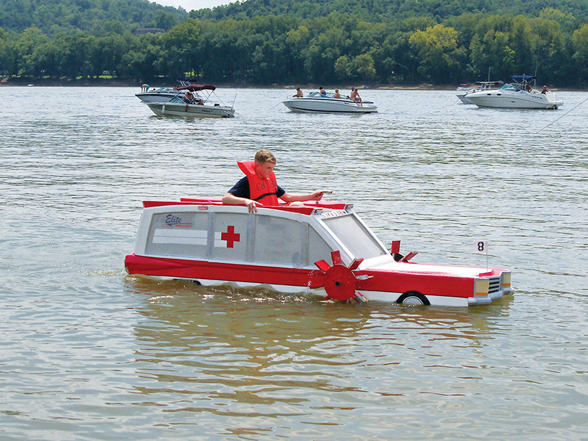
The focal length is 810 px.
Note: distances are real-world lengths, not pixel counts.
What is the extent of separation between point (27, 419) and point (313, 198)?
556 cm

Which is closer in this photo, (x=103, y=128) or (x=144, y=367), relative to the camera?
(x=144, y=367)

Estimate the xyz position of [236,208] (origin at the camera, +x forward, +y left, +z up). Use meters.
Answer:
(11.20, 0.80, 0.17)

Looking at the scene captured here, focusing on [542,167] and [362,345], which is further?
[542,167]

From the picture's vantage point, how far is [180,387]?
25.6ft

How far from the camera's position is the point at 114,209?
1822 cm

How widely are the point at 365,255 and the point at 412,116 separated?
52348 mm

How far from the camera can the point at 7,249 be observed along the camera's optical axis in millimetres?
14087

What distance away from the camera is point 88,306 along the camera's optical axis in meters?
10.7

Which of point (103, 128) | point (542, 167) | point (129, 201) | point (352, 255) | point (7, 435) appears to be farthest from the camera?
point (103, 128)

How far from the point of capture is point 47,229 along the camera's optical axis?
52.0 ft

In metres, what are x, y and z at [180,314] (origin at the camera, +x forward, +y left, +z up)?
(10.36, 1.43, -1.19)

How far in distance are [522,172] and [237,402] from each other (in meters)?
20.2

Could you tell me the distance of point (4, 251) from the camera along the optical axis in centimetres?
1391

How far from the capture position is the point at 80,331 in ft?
31.4

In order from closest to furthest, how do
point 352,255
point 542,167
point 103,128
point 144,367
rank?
1. point 144,367
2. point 352,255
3. point 542,167
4. point 103,128

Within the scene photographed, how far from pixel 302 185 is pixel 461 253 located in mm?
8967

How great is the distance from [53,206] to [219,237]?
333 inches

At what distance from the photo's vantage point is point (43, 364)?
333 inches

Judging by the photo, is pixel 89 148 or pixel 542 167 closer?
pixel 542 167

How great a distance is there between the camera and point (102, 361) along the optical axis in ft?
28.0

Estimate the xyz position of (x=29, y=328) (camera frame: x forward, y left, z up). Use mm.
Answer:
(9691, 3133, -1277)

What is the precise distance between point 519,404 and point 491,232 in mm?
8537
